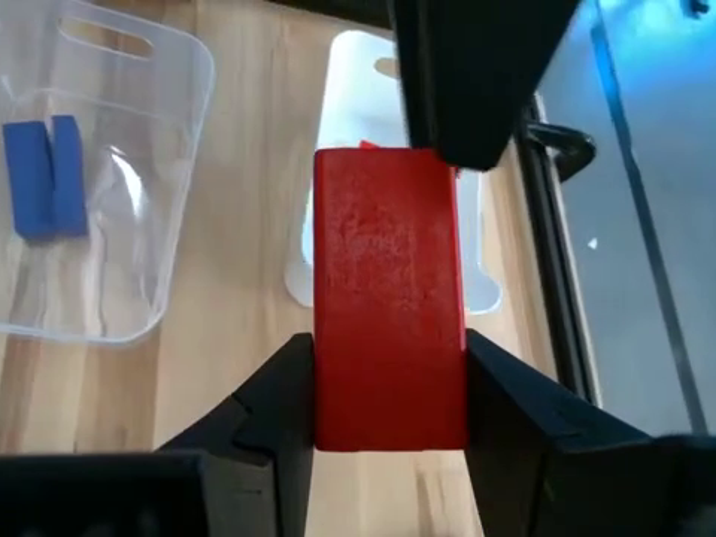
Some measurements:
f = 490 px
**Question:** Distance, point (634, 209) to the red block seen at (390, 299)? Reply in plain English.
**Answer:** Just about 85 inches.

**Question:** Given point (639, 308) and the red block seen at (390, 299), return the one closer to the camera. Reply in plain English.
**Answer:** It looks like the red block seen at (390, 299) is nearer.

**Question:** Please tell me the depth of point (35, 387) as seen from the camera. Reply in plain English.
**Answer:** Somewhere near 11 inches.

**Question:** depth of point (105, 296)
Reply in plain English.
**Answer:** Point (105, 296) sits about 12 inches away.

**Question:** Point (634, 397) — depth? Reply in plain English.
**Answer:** Estimated at 64 inches.

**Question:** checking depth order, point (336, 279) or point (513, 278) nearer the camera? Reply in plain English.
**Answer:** The closer one is point (336, 279).

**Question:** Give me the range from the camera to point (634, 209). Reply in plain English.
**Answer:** Estimated at 76 inches.

